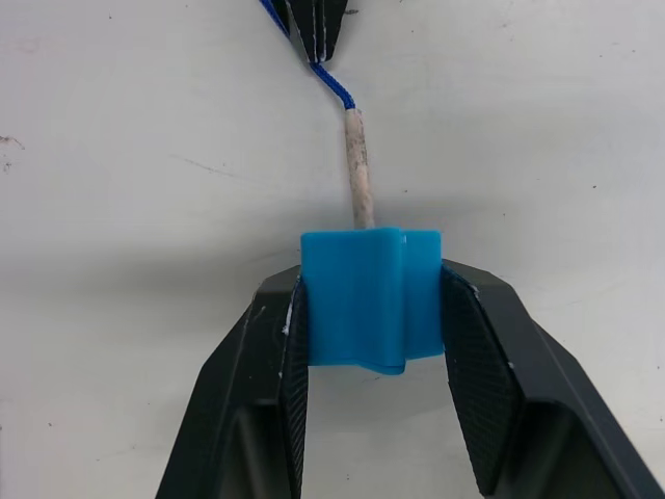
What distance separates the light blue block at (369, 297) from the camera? Depth: 8.5 cm.
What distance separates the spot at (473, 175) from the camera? Depth: 11.4 cm.
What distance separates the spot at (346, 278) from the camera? Depth: 8.7 cm.
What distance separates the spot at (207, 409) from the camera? Depth: 6.0 cm.
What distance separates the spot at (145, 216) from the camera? Depth: 11.0 cm.
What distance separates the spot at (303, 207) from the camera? Depth: 11.2 cm.
